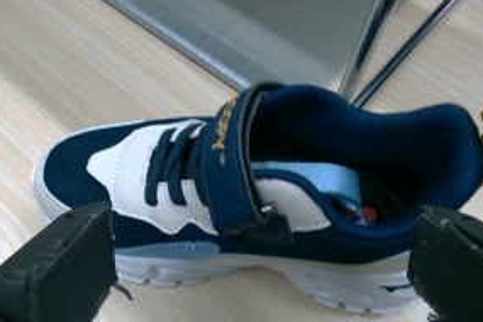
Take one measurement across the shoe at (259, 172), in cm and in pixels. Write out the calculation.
Real size ≈ 9.1 cm
Edge pixels: (247, 266), (271, 83)
Size in the image = √((271 − 247)² + (266 − 83)²) = 185 px
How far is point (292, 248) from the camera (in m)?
0.15
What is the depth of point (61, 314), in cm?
6.9
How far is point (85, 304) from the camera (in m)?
0.08
